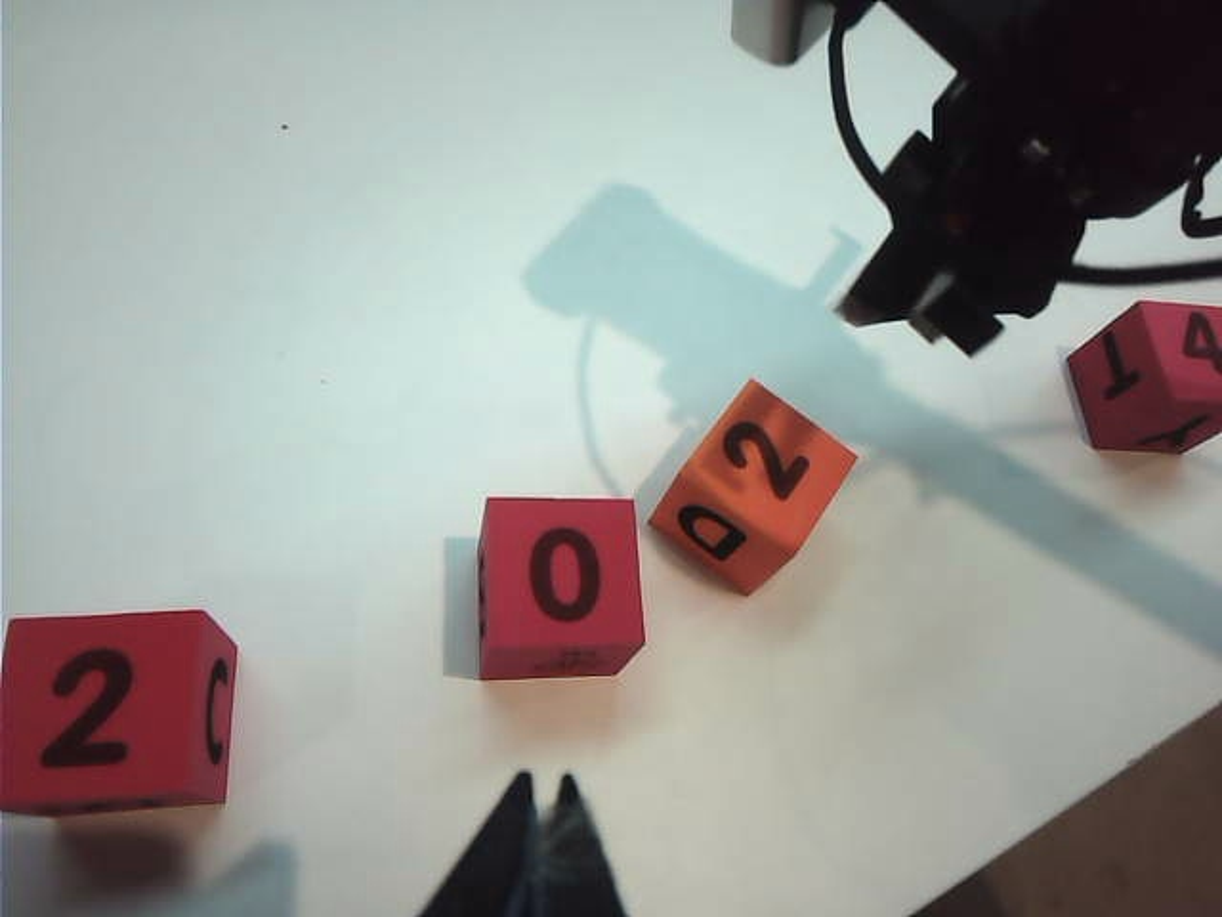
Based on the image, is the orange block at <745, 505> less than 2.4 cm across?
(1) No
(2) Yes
(1) No
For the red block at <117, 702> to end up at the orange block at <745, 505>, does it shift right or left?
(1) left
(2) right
(2) right
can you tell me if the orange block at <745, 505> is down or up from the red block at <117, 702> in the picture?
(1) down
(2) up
(2) up
